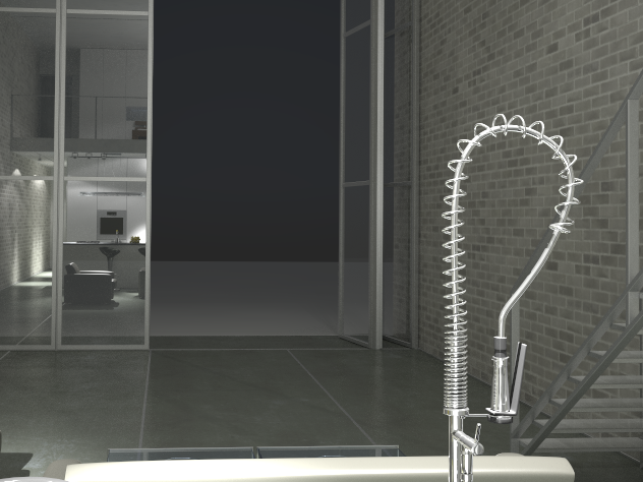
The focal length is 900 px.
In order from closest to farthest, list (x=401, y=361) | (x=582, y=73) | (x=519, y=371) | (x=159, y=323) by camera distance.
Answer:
(x=519, y=371)
(x=582, y=73)
(x=401, y=361)
(x=159, y=323)

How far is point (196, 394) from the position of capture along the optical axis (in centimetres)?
802

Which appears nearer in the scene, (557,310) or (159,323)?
(557,310)

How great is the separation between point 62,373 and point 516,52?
208 inches

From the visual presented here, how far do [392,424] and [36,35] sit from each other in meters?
6.32

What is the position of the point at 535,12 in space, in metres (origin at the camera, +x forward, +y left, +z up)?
(7.69, -1.80, 1.93)

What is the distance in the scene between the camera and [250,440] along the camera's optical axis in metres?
6.40

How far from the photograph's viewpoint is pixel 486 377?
8.88 metres

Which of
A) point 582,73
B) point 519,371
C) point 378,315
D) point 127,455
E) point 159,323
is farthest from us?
point 159,323

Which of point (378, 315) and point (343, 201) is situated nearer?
point (378, 315)

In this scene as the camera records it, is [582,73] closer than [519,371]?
No

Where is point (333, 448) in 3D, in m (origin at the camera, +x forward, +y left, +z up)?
(5.21, -0.06, -1.18)

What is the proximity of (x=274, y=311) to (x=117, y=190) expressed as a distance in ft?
17.4

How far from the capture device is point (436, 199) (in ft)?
34.2

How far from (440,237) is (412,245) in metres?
0.81

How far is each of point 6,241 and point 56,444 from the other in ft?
15.6

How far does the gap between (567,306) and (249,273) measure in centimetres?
1898

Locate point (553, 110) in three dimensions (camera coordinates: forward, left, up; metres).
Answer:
(7.35, -1.85, 1.05)

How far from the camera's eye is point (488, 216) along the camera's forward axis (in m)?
8.80

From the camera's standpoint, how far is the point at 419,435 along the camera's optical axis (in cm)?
670

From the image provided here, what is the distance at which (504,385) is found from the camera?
1.33 meters

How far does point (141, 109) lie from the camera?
10.5 metres

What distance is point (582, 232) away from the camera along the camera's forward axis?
689 cm
